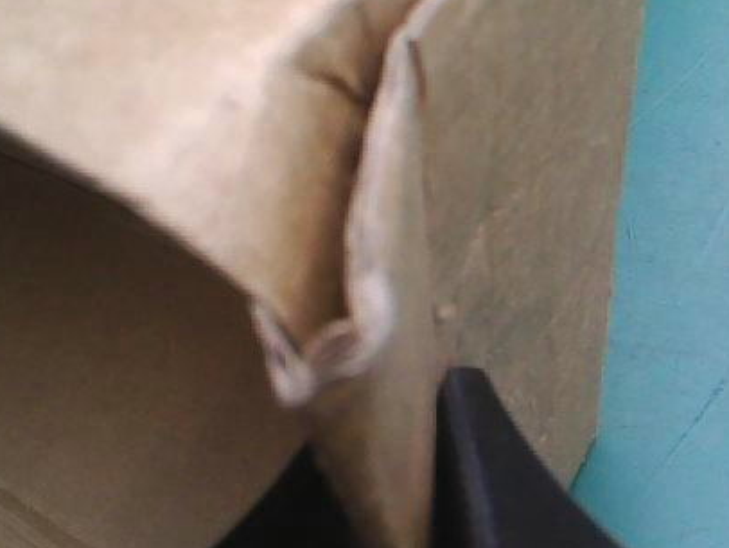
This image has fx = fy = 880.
Find the distance between the surface at (x=638, y=225) and the surface at (x=431, y=381). approx. 18.2 centimeters
whats closer to the camera the surface at (x=720, y=169) or the surface at (x=431, y=381) the surface at (x=431, y=381)
depth from camera for the surface at (x=663, y=448) approx. 23.3 centimeters
In three-dimensional space, how far apart are the surface at (x=710, y=99) and the surface at (x=720, y=169)? approx. 2.7 centimeters
Distance, the surface at (x=623, y=545) to the surface at (x=663, y=448)? approx. 2.7 centimeters
Need the farther of the surface at (x=623, y=545) and the surface at (x=347, y=446) from the camera. the surface at (x=623, y=545)
